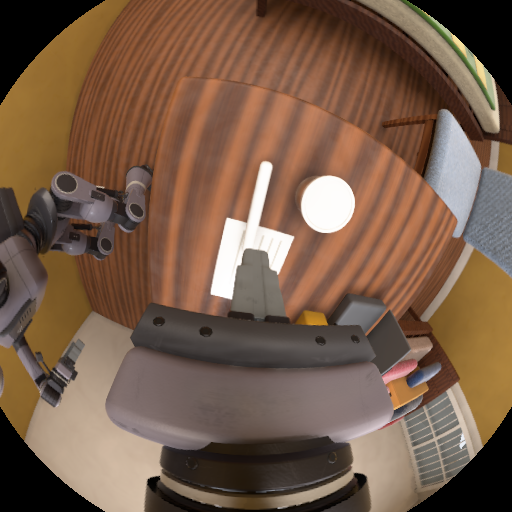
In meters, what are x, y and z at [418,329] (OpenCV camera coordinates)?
(1.571, 0.710, 1.115)

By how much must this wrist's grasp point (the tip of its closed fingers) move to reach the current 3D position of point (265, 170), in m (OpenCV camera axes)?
(0.018, -0.150, 0.123)

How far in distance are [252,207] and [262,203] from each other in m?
0.019

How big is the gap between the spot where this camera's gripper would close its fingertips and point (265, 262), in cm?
2.6

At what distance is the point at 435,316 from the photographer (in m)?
1.448

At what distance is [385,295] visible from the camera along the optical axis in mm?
451

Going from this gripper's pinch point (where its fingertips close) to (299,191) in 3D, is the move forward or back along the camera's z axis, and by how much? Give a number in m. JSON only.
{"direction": "forward", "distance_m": 0.137}

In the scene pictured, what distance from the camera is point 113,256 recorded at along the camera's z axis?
46.91 inches

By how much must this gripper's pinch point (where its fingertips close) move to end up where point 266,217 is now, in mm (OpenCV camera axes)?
(23, -81, 186)

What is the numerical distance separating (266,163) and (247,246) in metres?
0.157

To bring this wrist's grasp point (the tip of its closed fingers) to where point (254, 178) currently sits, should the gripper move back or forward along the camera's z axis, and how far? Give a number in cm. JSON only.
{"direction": "forward", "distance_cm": 15.0}

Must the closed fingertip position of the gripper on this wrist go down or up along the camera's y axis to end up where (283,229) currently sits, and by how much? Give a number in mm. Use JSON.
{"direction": "up", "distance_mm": 59}

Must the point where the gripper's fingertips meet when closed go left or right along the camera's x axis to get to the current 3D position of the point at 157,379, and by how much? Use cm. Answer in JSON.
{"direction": "left", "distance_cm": 2.5}

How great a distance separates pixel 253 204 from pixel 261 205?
0.56 inches

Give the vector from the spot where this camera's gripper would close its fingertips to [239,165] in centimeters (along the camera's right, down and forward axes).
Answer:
(-2.7, -16.8, 13.8)

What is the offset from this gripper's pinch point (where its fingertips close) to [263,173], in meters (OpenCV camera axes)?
(0.015, -0.145, 0.126)

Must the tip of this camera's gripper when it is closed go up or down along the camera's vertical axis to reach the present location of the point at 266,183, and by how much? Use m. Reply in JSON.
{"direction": "up", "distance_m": 0.130}

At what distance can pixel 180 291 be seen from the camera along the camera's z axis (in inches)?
16.86

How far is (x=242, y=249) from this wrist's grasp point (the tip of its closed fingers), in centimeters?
19.7

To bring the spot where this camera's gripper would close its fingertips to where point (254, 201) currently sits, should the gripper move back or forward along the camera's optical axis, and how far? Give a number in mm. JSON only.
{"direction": "forward", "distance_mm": 149}
